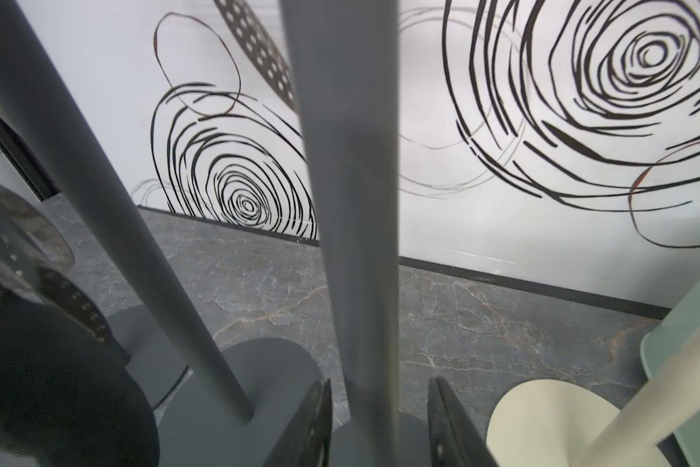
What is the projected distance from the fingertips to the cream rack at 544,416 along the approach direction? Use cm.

10.4 centimetres

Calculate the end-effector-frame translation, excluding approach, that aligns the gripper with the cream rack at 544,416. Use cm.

13.9 centimetres right and 17.2 centimetres down

